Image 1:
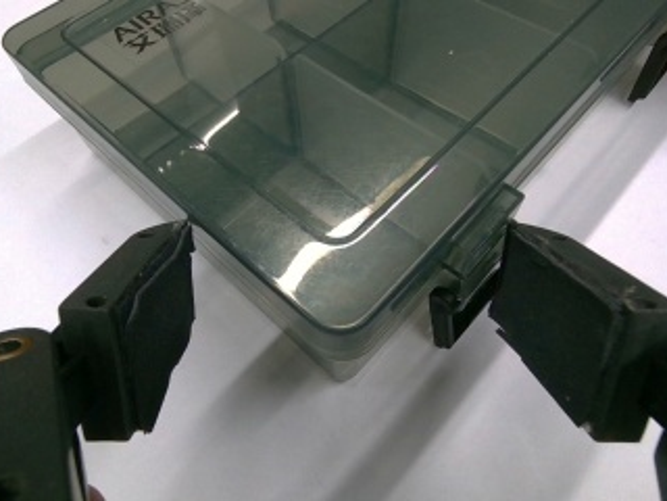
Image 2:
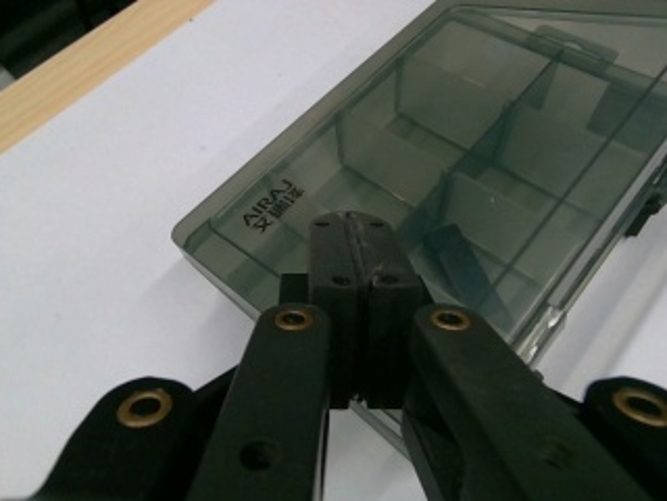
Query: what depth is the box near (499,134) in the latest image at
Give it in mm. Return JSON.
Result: {"estimate_mm": 217}
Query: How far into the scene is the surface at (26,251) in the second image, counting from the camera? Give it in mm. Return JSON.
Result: {"estimate_mm": 245}
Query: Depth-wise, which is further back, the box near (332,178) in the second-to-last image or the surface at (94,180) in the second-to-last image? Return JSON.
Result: {"estimate": "surface at (94,180) in the second-to-last image"}
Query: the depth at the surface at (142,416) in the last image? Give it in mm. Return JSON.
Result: {"estimate_mm": 59}
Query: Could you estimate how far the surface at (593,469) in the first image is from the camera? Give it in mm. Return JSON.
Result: {"estimate_mm": 107}
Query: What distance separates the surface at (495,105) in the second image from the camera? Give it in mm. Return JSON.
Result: {"estimate_mm": 214}
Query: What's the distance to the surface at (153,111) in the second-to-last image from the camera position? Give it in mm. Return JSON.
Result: {"estimate_mm": 112}
